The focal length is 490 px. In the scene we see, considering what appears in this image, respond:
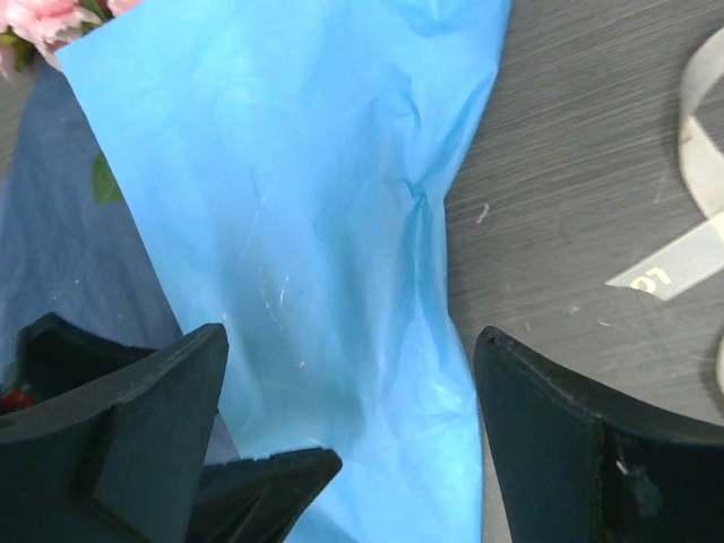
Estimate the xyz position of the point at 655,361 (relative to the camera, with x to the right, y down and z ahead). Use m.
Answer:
(0.155, 0.047, 0.257)

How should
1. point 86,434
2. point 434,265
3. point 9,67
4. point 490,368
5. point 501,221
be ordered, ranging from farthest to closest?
point 9,67 > point 501,221 > point 434,265 > point 490,368 > point 86,434

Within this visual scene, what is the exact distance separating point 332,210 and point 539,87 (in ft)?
0.430

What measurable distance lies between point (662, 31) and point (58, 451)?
30.6 centimetres

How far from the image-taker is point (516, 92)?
0.885ft

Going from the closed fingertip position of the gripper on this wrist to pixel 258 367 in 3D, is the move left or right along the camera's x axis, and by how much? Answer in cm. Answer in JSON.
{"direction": "left", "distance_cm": 5.3}

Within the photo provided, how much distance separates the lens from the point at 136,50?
0.257 m

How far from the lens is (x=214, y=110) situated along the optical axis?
259 mm

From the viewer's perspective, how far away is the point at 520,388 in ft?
0.354

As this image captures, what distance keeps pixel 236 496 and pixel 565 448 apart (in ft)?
0.475

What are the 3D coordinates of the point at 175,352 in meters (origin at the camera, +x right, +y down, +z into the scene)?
(-0.045, 0.019, 0.116)

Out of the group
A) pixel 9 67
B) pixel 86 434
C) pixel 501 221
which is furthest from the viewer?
pixel 9 67

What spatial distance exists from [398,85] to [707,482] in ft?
0.756

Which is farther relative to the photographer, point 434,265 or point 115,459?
point 434,265

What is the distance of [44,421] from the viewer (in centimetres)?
7.5

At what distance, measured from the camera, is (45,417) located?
76 mm

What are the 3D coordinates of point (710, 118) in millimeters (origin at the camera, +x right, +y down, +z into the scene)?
(175, -77, 246)

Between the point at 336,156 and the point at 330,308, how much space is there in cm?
7.9

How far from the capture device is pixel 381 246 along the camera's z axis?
0.251m

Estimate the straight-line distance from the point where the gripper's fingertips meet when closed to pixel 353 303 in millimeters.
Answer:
107

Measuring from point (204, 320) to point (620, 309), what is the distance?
226mm

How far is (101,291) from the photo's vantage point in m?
0.352

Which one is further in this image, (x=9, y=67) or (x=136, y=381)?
(x=9, y=67)

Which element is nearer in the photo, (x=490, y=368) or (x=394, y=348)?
(x=490, y=368)

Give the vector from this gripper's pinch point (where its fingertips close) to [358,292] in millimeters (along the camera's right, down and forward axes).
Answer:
(3, -9, 106)

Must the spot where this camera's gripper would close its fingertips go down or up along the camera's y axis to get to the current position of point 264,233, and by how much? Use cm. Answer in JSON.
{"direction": "up", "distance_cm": 4.0}

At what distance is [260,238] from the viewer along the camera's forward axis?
0.867 ft
